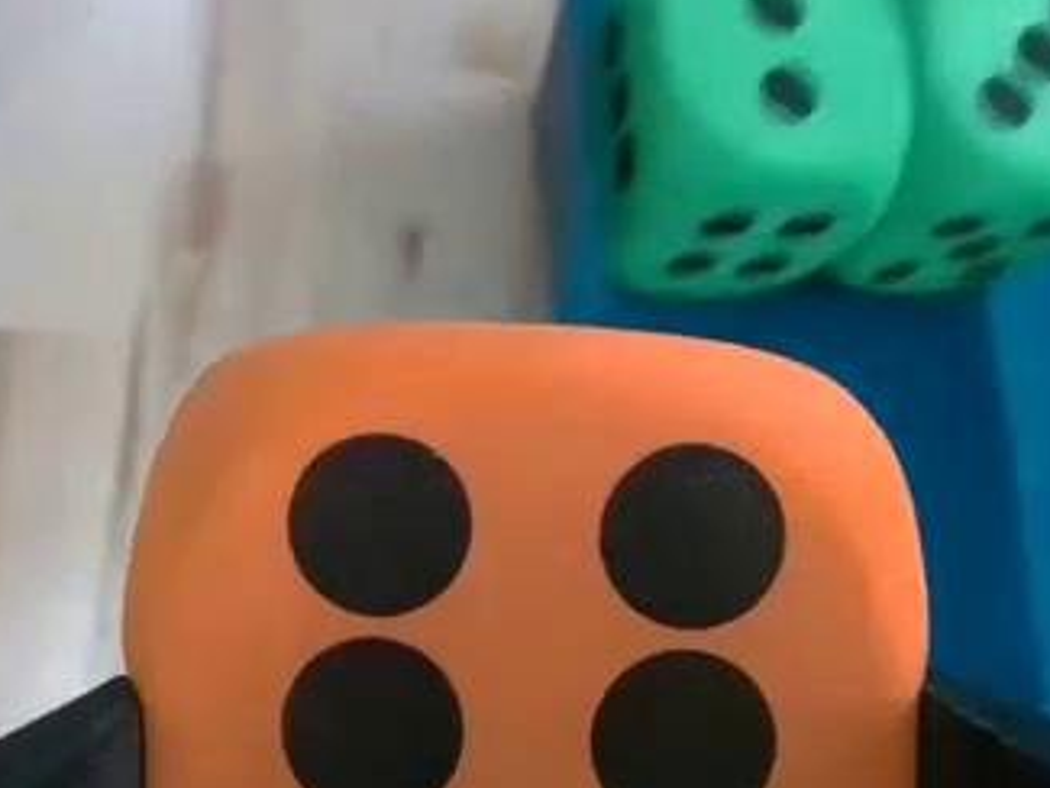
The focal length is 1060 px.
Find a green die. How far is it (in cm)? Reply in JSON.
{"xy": [754, 59], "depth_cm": 28.5}
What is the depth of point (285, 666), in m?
0.10
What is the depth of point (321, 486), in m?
0.10
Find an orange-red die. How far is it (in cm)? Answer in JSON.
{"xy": [531, 631], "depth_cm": 9.8}
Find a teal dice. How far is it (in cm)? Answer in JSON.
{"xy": [877, 130], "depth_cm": 28.9}
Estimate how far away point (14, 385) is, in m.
0.32
